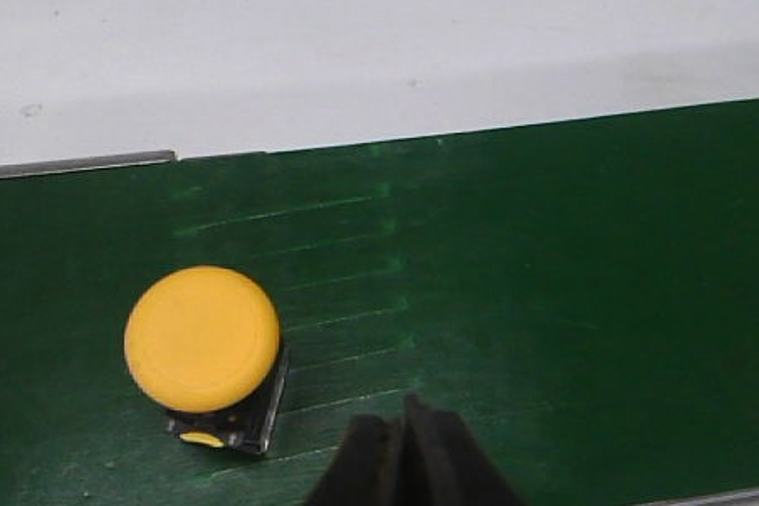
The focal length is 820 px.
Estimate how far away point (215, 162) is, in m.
0.309
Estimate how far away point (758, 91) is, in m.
0.418
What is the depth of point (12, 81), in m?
0.393
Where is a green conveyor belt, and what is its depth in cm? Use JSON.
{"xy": [608, 288], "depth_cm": 30.2}
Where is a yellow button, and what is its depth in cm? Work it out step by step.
Position in the image: (202, 330)
Edge pixels: (126, 360), (276, 317)
Size in the image = sqrt((276 - 126)^2 + (360 - 317)^2) = 156 px
Real size ≈ 4.4 cm
Depth = focal length * real size / size in the image = 820 * 4.4 / 156 = 23.1 cm
